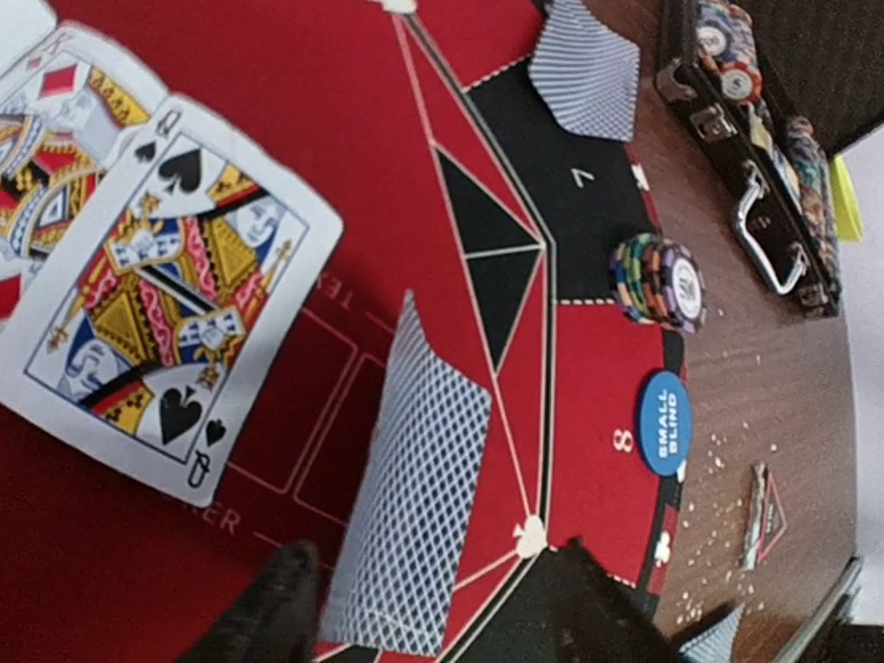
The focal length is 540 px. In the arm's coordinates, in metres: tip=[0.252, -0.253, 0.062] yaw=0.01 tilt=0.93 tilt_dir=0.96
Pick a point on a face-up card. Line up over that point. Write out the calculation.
Face-up card: pixel (139, 345)
Going straight down, the gripper lands at: (348, 542)
Offset right in the image ≈ -0.053 m
Offset up in the image ≈ 0.044 m
Image right, in the arm's axes = (cos(yaw), sin(yaw)) = (cos(0.01), sin(0.01)) = (1.000, 0.010)
Image up, in the arm's axes = (-sin(yaw), cos(yaw)) = (-0.010, 1.000)
Move = offset right × image right + offset up × image up = -0.053 × (1.000, 0.010) + 0.044 × (-0.010, 1.000) = (-0.053, 0.043) m
Target = tip + move = (0.252, -0.253) + (-0.053, 0.043) = (0.199, -0.210) m
Distance to move = √((-0.053)² + 0.043²) = 0.068 m
Already lined up (within 0.02 m)? 0.068 ≥ 0.02, so no
